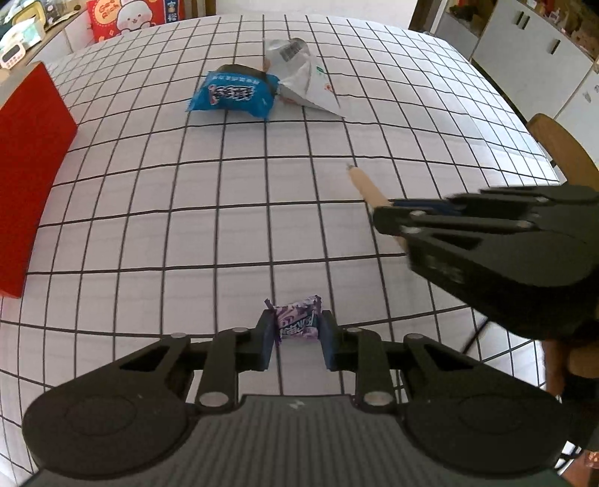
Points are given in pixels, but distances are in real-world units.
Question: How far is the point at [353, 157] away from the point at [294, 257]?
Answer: 10.6 centimeters or so.

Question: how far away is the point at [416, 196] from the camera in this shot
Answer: Roughly 21.9 centimeters.

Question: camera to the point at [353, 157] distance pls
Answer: It's 22.9 centimeters away.

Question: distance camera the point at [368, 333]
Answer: The point at [368, 333] sits about 10.2 centimeters away.

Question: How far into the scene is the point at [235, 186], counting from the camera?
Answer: Roughly 20.7 centimeters.

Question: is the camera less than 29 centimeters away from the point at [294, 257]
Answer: Yes

